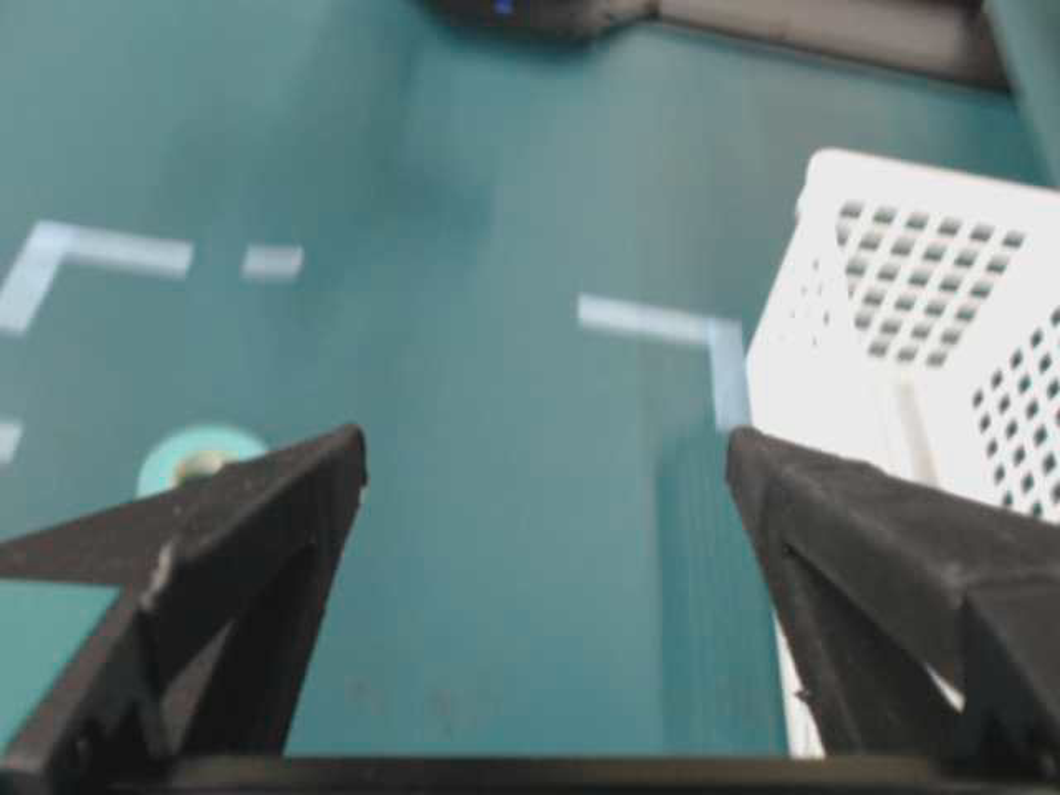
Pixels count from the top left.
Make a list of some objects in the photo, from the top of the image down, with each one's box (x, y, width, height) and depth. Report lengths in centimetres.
white plastic basket: [749, 151, 311, 371], 52.2 cm
green tape roll: [136, 424, 131, 75], 42.8 cm

